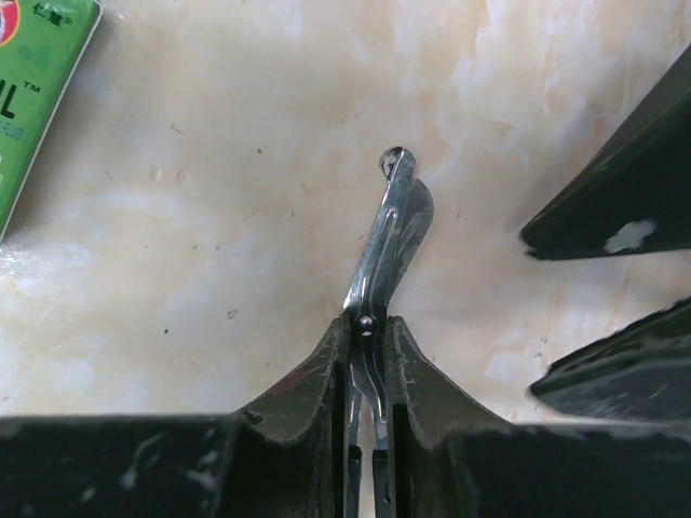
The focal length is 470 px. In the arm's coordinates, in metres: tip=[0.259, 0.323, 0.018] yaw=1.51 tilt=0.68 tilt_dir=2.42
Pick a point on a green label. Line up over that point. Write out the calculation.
Green label: at (4, 45)
Spot straight below the gripper: (361, 318)
Gap right in the image ≈ -0.076 m
Gap up in the image ≈ 0.078 m
Image right, in the arm's axes = (cos(yaw), sin(yaw)) = (cos(1.51), sin(1.51)) = (0.061, 0.998)
Image up, in the arm's axes = (-sin(yaw), cos(yaw)) = (-0.998, 0.061)
Move = gap right × image right + gap up × image up = -0.076 × (0.061, 0.998) + 0.078 × (-0.998, 0.061) = (-0.082, -0.071) m
Target = tip + move = (0.259, 0.323) + (-0.082, -0.071) = (0.177, 0.252) m
Distance to move = √((-0.082)² + (-0.071)²) = 0.108 m
Lined up before moving (within 0.02 m)? 0.108 ≥ 0.02, so no
